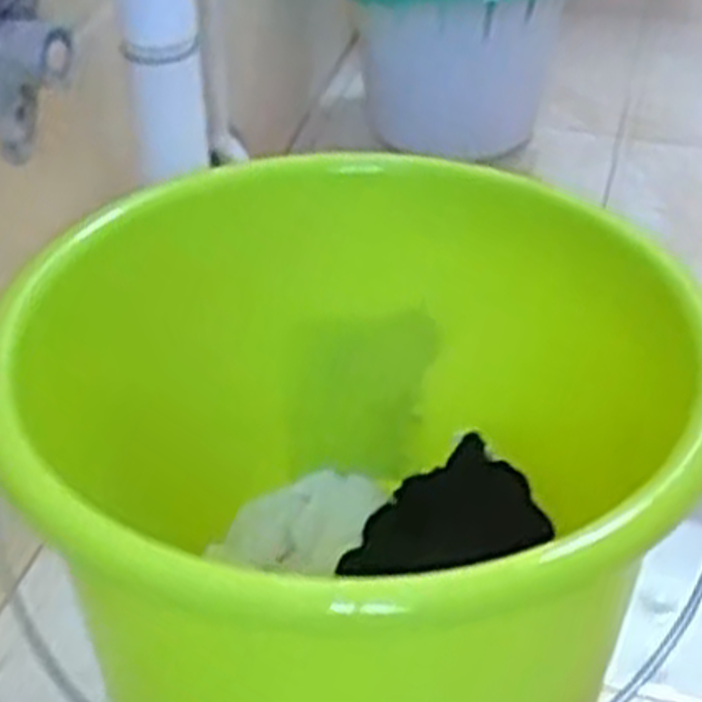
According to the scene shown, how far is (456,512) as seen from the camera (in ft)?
2.362

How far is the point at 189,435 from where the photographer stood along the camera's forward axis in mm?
738

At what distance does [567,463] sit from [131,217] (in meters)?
0.270

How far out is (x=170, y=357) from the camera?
712mm

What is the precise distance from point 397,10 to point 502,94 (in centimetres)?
18.2

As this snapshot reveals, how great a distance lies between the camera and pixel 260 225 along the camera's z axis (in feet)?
2.147

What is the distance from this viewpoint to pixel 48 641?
1.804ft

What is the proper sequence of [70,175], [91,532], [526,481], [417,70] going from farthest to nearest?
[417,70] → [70,175] → [526,481] → [91,532]

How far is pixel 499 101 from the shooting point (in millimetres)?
1269

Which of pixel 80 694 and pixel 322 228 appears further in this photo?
pixel 322 228

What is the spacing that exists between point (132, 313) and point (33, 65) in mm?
145

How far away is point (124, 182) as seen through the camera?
2.671 ft

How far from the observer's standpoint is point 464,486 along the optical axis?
2.366ft

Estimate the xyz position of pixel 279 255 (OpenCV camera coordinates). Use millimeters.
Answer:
(-38, -51, 669)

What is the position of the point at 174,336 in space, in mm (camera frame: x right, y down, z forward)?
(-98, -8, 704)

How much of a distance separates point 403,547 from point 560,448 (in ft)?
0.354

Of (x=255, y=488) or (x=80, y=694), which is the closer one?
(x=80, y=694)

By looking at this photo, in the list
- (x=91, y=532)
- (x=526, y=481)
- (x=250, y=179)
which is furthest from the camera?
(x=526, y=481)

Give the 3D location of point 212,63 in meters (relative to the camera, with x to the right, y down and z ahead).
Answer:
(-0.103, -0.215, 0.946)

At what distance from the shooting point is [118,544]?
0.437m

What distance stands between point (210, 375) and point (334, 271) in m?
0.103

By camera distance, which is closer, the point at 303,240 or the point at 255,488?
the point at 303,240

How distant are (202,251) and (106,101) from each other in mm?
170
